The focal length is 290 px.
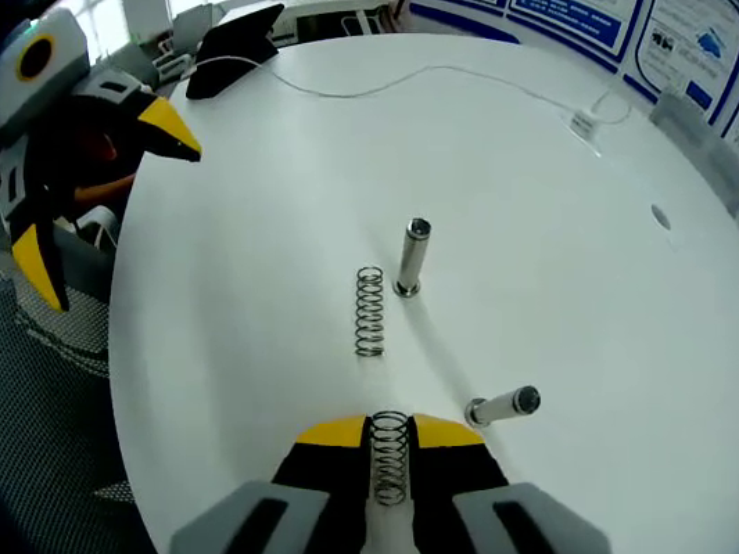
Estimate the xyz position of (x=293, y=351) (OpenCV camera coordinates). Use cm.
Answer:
(-4.4, 4.2, 16.0)

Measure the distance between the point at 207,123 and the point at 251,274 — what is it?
26.9 cm

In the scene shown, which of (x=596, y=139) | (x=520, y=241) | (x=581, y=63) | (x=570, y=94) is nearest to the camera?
(x=520, y=241)

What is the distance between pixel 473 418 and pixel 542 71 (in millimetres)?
733

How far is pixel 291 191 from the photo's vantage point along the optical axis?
22.6 centimetres

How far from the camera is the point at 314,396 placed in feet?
0.483

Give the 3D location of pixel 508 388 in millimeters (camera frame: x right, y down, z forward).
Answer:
(79, 65, 147)

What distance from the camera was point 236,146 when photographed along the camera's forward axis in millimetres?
268

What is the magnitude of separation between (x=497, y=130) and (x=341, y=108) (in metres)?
0.181

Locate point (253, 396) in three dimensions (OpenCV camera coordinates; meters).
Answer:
(-0.066, 0.067, 0.146)

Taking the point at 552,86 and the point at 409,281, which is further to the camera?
the point at 552,86

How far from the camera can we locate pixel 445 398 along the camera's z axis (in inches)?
5.75

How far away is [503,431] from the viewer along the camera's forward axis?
0.134m

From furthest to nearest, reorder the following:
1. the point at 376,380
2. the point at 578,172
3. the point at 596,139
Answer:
1. the point at 596,139
2. the point at 578,172
3. the point at 376,380

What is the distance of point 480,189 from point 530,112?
0.226 metres

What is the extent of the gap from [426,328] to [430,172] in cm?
14.2

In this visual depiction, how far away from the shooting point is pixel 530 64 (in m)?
0.485

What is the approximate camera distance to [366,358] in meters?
0.158

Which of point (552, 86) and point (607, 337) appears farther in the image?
point (552, 86)

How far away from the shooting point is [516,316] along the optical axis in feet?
0.556

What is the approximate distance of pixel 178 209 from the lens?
8.73 inches

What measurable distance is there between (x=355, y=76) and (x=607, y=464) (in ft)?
1.689
